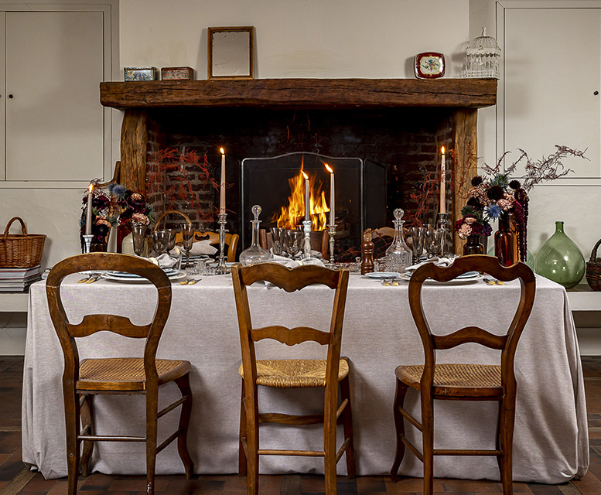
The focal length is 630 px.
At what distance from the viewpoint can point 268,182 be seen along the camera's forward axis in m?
4.56

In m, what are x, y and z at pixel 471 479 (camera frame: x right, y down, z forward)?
(0.65, 0.88, 2.37)

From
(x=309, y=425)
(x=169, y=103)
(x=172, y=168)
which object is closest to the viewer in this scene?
(x=309, y=425)

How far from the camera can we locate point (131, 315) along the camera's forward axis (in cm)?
236

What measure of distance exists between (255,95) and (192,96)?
0.39 metres

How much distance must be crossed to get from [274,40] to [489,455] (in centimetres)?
296

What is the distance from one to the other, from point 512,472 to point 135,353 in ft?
4.84

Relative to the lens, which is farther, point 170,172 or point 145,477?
point 170,172

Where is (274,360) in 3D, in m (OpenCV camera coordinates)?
(-0.09, 0.41, 2.26)

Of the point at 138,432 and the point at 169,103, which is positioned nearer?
the point at 138,432

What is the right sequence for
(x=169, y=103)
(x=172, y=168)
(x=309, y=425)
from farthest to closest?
(x=172, y=168)
(x=169, y=103)
(x=309, y=425)

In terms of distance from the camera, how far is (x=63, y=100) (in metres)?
4.53

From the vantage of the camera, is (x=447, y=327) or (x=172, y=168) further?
(x=172, y=168)

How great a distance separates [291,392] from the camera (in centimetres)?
238

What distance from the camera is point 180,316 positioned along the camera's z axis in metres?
2.35

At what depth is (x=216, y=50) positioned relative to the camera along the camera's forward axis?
402 cm

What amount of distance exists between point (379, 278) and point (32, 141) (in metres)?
3.16

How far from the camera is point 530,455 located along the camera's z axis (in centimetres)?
234

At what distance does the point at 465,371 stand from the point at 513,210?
2.79 feet

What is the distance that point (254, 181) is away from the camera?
4.57 metres

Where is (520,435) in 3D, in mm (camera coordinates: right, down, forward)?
(823, 700, 2340)

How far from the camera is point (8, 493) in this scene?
228 centimetres

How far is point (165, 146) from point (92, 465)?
8.96 ft
